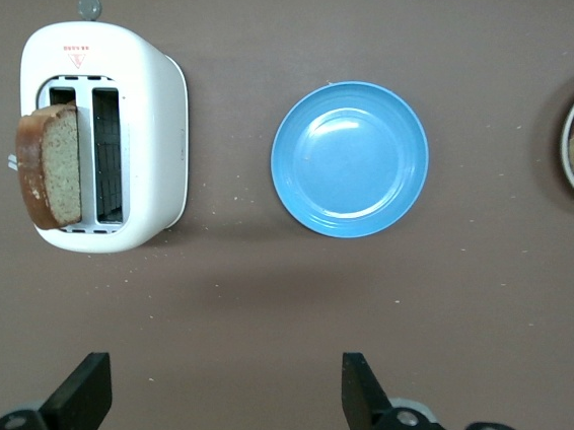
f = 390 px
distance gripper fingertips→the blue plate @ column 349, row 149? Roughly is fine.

40 centimetres

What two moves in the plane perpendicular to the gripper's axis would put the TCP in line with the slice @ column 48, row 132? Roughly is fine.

left 16 centimetres, then up 11 centimetres

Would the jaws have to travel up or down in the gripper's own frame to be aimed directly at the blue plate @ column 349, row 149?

up

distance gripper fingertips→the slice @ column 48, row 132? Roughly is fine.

25 centimetres

